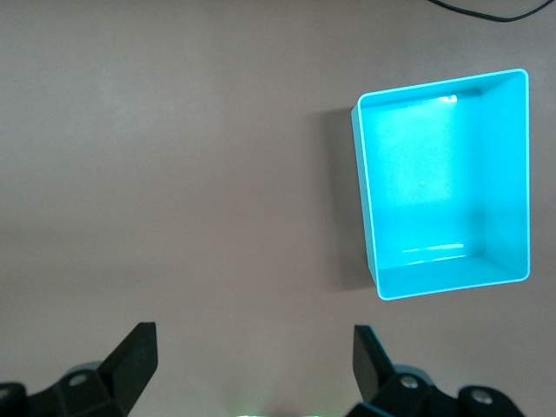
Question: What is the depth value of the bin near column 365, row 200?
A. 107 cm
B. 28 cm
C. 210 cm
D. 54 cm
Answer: D

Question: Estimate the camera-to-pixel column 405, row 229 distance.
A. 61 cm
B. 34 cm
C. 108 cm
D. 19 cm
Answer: A

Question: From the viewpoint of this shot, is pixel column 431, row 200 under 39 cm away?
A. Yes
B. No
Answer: B

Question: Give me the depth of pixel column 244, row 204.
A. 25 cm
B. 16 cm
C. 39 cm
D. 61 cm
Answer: D

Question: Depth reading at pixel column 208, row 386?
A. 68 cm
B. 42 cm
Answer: A

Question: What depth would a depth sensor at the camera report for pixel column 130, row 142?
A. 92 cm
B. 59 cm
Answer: B

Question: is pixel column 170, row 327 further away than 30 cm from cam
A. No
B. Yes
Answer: B

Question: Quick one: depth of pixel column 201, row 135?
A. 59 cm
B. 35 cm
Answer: A

